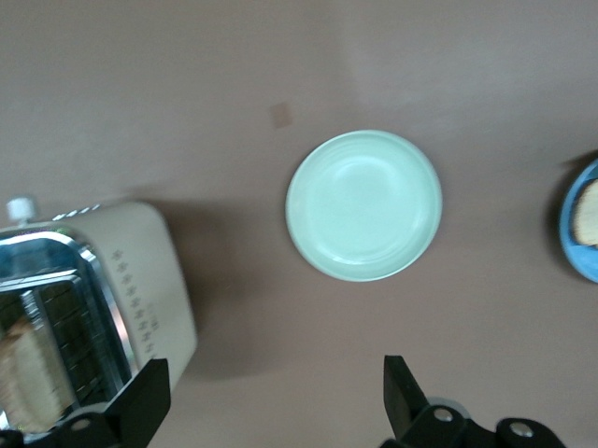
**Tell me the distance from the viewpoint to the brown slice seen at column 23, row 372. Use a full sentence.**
The brown slice seen at column 23, row 372 is at a depth of 323 mm.

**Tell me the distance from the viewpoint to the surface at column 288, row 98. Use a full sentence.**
The surface at column 288, row 98 is at a depth of 469 mm.

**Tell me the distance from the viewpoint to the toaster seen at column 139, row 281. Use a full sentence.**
The toaster seen at column 139, row 281 is at a depth of 390 mm.

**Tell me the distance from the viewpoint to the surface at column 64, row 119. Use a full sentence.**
The surface at column 64, row 119 is at a depth of 476 mm.

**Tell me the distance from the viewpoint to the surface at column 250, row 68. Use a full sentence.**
The surface at column 250, row 68 is at a depth of 462 mm.

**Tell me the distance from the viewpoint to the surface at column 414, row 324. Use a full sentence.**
The surface at column 414, row 324 is at a depth of 538 mm.

